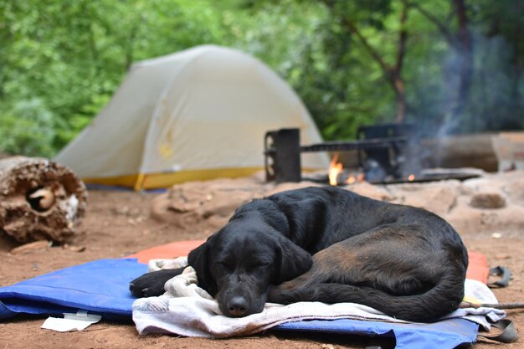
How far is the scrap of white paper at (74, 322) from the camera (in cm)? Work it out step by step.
Endpoints: (41, 325), (101, 319)
Real size ≈ 32.0 cm
Size in the image = √((101 − 41)² + (325 − 319)²) = 60 px
Focal length ≈ 600 px
Depth = focal length × real size ÷ size in the image = 600 × 32.0 ÷ 60 = 320.0 cm
